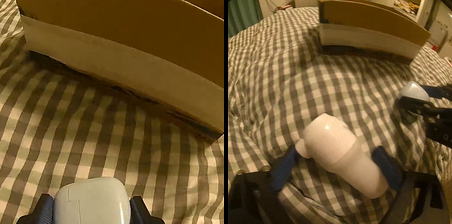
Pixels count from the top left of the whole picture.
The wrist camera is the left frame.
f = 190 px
(1) Is the pale blue earbud case at 92,216 less than 4 centimetres out from the lens? True or false?
Solution: false
(2) Tell me how far into the scene the open cardboard box at 141,32 sits, measured from the camera. (Unit: centimeters) Leave out the unit.
Solution: 12
(3) Range to pixel 116,92 (centimeters)? Leave out the unit.
Solution: 18
(4) Work out how far pixel 195,144 is from the camera's viewpoint. (Unit: centimeters) Leave out the unit.
Solution: 17
(5) Pixel 203,148 is how far from the camera (centimeters)? Leave out the unit.
Solution: 16
(6) If I'm looking through this camera, how far away is pixel 197,91 (centimeters)? Leave out the unit.
Solution: 13
